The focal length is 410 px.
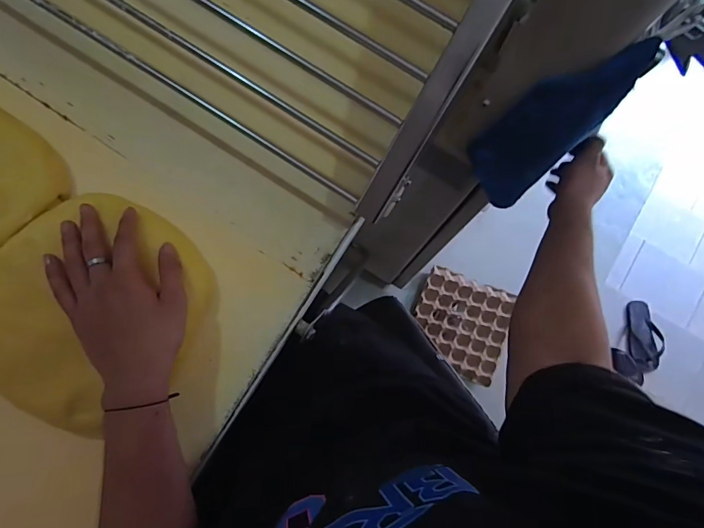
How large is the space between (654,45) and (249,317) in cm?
45.9

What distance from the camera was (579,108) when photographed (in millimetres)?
448

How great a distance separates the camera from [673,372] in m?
1.412

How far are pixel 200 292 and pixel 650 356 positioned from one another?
160.7 cm

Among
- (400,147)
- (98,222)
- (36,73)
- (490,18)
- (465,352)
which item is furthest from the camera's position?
(465,352)

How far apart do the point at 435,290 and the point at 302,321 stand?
2.932 ft

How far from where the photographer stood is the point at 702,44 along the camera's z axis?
375mm

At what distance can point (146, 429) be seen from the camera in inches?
13.05

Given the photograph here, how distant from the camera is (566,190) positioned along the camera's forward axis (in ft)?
1.700

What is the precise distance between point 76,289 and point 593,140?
0.617 m

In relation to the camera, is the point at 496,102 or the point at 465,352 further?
the point at 465,352

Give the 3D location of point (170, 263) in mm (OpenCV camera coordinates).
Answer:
(-172, -1, 388)

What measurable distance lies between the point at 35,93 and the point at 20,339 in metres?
0.264

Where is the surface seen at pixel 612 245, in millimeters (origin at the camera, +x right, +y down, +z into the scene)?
(846, -61, 1337)

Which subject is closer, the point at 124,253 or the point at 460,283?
the point at 124,253

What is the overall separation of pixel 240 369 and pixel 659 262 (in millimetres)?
1794

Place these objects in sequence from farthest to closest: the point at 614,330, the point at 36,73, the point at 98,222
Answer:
the point at 614,330 > the point at 36,73 > the point at 98,222

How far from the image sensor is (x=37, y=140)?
0.425 meters

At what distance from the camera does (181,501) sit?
34.3cm

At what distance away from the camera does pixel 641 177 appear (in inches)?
52.95

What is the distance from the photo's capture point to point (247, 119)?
1.452 ft

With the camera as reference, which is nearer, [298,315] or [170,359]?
[170,359]

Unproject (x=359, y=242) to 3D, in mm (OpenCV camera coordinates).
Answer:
(18, -56, 1065)
